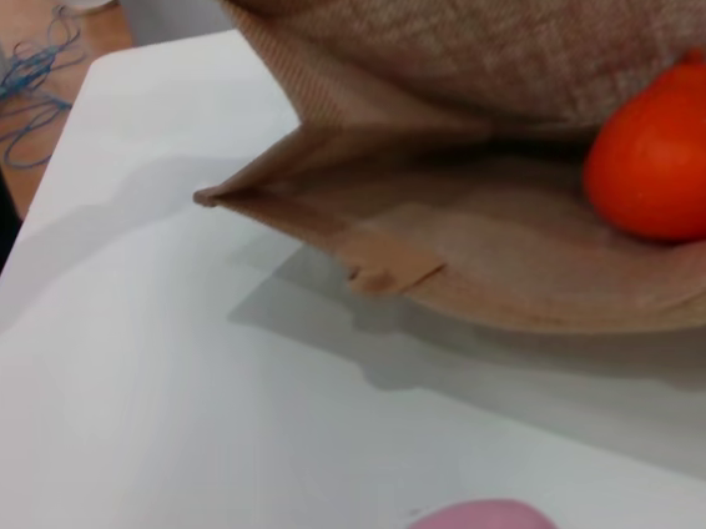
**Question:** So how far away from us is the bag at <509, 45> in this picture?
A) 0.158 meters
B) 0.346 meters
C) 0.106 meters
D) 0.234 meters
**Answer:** B) 0.346 meters

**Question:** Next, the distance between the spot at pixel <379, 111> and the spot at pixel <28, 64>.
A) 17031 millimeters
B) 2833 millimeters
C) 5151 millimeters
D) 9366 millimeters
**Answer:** B) 2833 millimeters

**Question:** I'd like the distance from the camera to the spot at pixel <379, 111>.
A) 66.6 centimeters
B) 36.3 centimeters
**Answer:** B) 36.3 centimeters

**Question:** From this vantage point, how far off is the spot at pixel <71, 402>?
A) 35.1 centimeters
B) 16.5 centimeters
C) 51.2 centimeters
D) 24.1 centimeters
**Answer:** A) 35.1 centimeters

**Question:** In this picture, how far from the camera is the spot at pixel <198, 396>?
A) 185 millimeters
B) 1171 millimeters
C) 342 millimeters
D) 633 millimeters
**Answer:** C) 342 millimeters

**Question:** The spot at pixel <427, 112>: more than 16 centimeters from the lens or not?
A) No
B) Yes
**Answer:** B) Yes

